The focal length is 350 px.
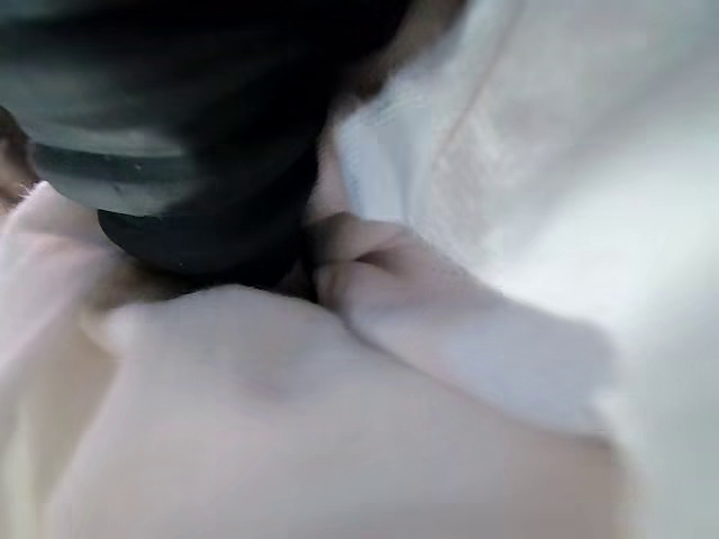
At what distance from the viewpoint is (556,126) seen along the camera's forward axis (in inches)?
3.29

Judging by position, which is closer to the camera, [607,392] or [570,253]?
[607,392]

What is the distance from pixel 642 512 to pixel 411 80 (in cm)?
14.4

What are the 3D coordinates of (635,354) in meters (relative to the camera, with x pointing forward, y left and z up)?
(0.093, -0.075, -0.018)

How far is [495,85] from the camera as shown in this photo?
88 mm

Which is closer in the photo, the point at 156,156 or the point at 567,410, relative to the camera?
the point at 156,156

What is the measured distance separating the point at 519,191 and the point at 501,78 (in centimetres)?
3.6

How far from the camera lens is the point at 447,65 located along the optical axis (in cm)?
8.5

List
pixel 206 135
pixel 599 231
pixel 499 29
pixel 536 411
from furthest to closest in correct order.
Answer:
pixel 599 231, pixel 499 29, pixel 536 411, pixel 206 135

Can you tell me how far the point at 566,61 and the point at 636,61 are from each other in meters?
0.012

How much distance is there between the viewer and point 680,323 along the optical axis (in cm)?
10.6

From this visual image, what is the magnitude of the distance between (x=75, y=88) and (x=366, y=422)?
0.195 feet

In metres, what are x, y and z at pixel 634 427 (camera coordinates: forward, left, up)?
(0.092, -0.075, -0.037)

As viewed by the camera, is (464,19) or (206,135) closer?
(206,135)

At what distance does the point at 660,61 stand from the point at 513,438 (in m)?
0.080

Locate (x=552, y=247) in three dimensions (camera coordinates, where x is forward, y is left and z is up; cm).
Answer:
(10.7, -6.2, 1.2)

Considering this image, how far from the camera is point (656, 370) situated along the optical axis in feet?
0.312

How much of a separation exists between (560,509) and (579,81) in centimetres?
8.2

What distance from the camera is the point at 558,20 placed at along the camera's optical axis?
0.066 metres

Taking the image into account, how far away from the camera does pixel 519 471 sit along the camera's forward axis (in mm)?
63

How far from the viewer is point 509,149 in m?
0.104

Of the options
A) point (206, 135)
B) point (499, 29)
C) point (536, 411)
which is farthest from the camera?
point (499, 29)

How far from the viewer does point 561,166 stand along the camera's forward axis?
114 mm
